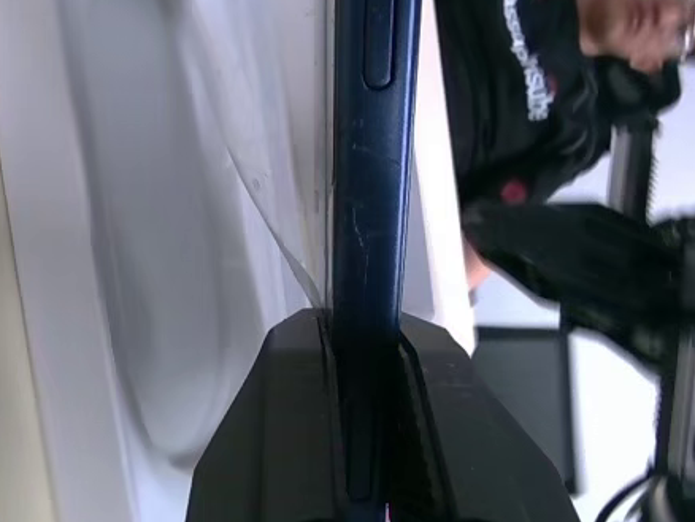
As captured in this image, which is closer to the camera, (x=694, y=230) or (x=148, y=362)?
(x=148, y=362)

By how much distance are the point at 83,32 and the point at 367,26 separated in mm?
78

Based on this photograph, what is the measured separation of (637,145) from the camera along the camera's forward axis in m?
0.231

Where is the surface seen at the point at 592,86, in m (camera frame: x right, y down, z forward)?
(0.375, -0.268, 0.989)

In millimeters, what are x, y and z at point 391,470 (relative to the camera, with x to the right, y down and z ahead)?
(6, 28, 84)

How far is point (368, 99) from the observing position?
7.8cm

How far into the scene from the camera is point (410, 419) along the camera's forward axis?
0.233 feet

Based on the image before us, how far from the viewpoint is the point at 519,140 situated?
966mm

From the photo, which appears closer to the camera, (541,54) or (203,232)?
(203,232)

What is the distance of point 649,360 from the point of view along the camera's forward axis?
19.9 cm

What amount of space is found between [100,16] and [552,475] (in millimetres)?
125

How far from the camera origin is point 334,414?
6.7 centimetres

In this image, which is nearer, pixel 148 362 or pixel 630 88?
pixel 148 362

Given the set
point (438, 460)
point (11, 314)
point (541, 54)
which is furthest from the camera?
point (541, 54)

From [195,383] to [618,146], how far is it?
0.175 metres

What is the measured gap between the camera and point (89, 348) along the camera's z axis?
0.122 m

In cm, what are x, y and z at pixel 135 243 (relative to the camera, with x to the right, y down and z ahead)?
(-4.8, -0.4, 13.9)

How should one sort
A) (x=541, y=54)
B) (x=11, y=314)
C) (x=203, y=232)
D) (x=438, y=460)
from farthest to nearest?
(x=541, y=54), (x=203, y=232), (x=11, y=314), (x=438, y=460)

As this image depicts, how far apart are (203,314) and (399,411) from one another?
0.317 ft

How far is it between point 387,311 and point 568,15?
1.004m

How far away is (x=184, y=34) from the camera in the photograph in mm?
162

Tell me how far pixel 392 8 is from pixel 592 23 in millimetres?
1020

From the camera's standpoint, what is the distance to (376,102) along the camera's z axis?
79 millimetres
